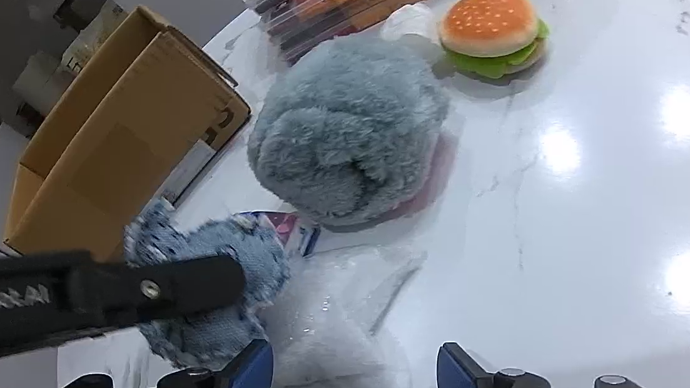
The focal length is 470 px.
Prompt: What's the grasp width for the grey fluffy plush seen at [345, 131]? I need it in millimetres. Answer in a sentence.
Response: The real-world width of the grey fluffy plush seen at [345, 131] is close to 74 millimetres.

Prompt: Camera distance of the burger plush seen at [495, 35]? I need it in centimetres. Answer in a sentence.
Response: The burger plush seen at [495, 35] lies at roughly 20.7 centimetres from the camera.

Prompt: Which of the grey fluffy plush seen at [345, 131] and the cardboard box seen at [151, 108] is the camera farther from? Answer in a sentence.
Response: Of the two, the grey fluffy plush seen at [345, 131] and the cardboard box seen at [151, 108], the farther is the cardboard box.

